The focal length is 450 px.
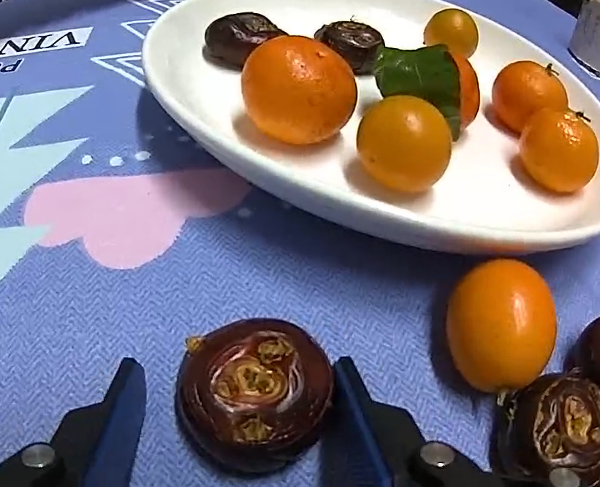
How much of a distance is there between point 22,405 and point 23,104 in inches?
6.71

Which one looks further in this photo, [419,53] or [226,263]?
[419,53]

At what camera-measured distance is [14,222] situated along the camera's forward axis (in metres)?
0.15

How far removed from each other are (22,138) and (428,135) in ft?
0.59

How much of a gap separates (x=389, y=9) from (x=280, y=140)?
0.18m

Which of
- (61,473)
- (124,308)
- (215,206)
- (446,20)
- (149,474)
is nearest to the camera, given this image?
(61,473)

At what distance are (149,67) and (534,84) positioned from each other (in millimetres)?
188

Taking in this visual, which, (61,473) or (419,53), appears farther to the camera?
(419,53)

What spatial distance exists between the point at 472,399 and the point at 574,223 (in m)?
0.09

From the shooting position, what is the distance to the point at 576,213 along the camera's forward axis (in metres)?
0.17

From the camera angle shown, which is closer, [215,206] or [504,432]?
[504,432]

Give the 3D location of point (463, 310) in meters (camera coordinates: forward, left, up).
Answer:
(0.124, -0.048, -0.019)

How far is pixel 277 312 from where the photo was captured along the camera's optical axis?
142 millimetres

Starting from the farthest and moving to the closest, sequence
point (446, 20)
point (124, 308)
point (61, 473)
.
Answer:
point (446, 20), point (124, 308), point (61, 473)

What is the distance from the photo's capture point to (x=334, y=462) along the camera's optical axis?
4.44 inches

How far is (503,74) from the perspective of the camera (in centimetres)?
21.5

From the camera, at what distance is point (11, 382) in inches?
4.33

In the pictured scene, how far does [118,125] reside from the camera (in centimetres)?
19.4

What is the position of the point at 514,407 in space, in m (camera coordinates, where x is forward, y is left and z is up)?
(0.116, -0.065, -0.047)

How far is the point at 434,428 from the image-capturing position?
12.3cm

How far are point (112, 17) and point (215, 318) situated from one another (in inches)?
10.51

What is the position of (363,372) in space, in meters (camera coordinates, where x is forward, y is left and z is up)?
(0.132, -0.020, -0.039)

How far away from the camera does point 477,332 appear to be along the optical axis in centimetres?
11.8
